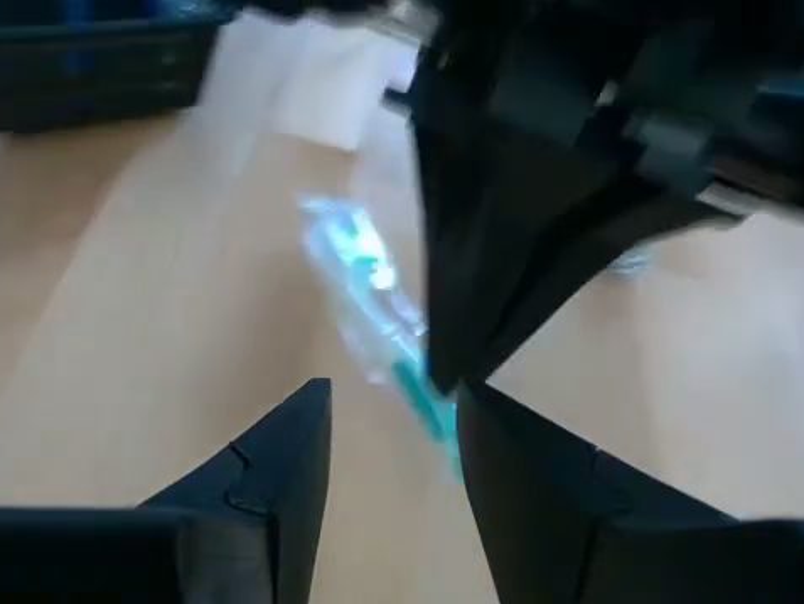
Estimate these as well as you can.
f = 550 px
How far must I translate sideways so my jaws align with the black basket at 61,63? Use centimeters. 11.4 cm left
Robot self-check: advance 26 cm in gripper direction; still short of the black basket at 61,63? nope
